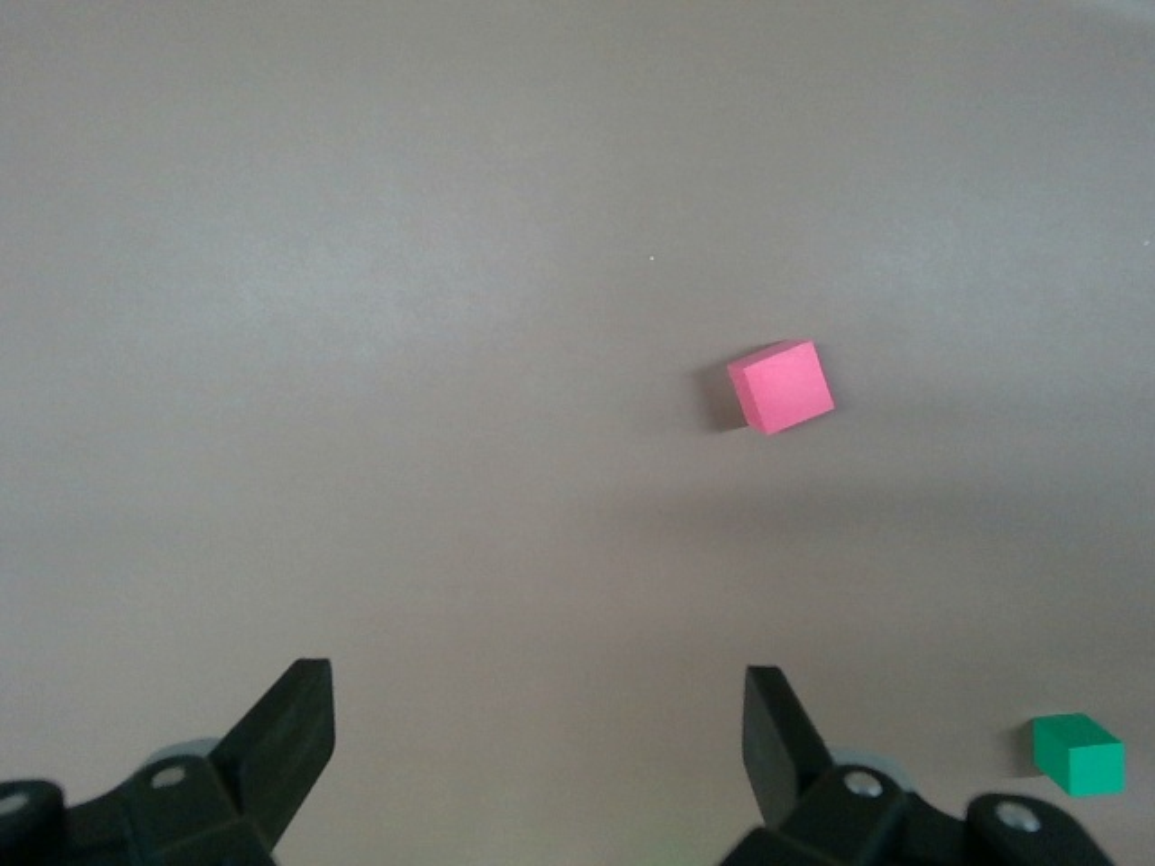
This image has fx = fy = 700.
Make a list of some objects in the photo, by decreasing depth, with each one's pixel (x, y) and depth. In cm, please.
- green cube: [1081, 756], 62.4 cm
- pink cube: [780, 386], 56.2 cm

